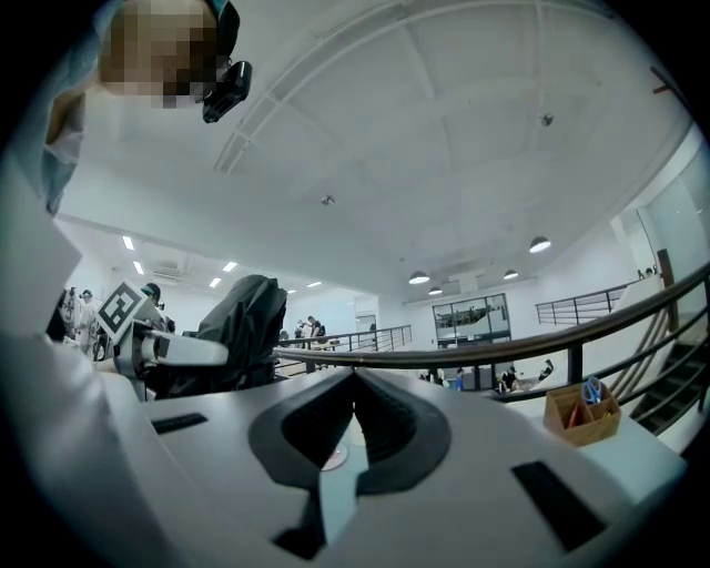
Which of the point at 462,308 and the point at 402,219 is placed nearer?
the point at 402,219

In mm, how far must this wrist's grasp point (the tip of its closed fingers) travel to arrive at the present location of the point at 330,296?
6220

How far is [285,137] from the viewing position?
1.751 m

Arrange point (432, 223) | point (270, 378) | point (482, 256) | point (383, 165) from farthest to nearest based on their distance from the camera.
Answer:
1. point (482, 256)
2. point (432, 223)
3. point (383, 165)
4. point (270, 378)

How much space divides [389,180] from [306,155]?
4.996ft

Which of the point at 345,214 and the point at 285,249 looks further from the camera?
the point at 345,214

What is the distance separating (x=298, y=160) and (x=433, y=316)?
7082 mm

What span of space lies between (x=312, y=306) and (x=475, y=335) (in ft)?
22.505

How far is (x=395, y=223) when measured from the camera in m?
3.958

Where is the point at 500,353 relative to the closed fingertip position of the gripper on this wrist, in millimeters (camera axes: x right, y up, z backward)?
(558, -213, -393)

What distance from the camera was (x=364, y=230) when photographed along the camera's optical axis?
4185 mm

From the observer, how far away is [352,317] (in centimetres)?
570.7

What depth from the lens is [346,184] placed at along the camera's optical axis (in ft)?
9.198

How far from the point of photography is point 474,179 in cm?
257.7

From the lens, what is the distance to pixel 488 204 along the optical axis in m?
3.159

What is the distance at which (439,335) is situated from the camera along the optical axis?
655.6cm

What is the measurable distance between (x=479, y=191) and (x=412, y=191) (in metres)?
1.547

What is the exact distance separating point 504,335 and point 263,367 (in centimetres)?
840.6

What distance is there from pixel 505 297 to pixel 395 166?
22.650 feet

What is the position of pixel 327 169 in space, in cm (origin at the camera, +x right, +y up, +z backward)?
(-50.4, 192.4, -243.3)

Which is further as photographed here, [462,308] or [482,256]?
[462,308]

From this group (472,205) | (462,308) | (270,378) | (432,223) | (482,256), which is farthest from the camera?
(462,308)

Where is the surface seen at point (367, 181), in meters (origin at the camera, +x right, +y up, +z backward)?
(0.178, 1.900, -2.780)

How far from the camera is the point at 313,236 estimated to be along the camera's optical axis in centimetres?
329.8

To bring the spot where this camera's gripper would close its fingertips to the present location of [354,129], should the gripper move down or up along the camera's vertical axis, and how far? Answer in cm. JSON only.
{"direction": "up", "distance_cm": 222.6}

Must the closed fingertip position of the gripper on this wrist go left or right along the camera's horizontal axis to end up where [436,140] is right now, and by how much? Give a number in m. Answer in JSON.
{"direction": "right", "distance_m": 1.222}

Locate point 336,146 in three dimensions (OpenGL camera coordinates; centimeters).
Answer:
(-31.9, 205.2, -206.2)
